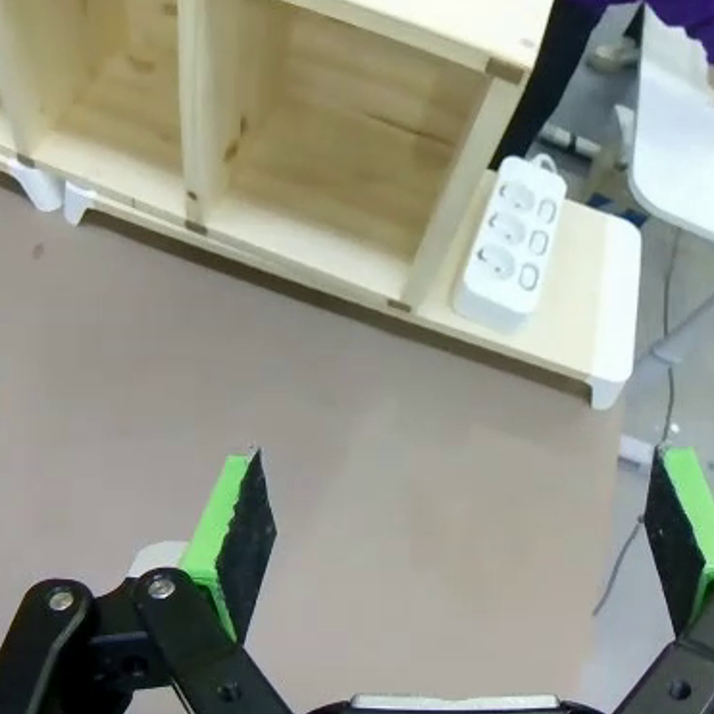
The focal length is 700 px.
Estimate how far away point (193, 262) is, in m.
0.627
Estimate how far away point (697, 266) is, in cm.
206.9
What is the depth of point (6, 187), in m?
0.611
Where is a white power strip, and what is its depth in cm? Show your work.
Pixel: (499, 291)
Edges: (479, 227), (551, 254)
Size in the image = √((551 - 479)² + (254 - 227)²) = 77 px
Actual size ≈ 7.1 cm
Depth = focal length · actual size / size in the image = 700 · 7.1 / 77 = 64.5 cm
